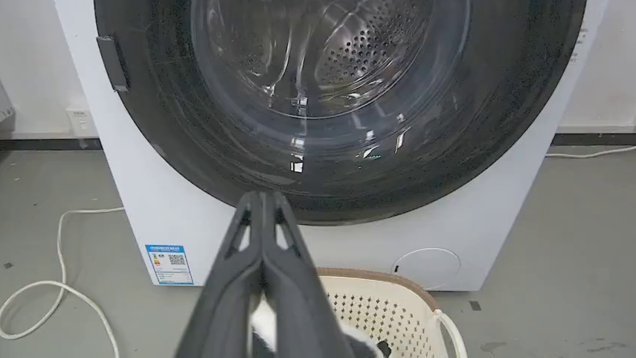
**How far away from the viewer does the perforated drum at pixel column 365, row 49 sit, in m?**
0.455 m

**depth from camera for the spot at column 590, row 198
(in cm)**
95.2 cm

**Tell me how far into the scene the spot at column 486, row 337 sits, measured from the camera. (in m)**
0.646 m

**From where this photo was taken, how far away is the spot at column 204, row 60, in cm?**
42.7 cm

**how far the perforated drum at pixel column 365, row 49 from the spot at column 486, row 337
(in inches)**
20.6 in

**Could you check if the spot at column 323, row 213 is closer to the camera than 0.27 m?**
nope

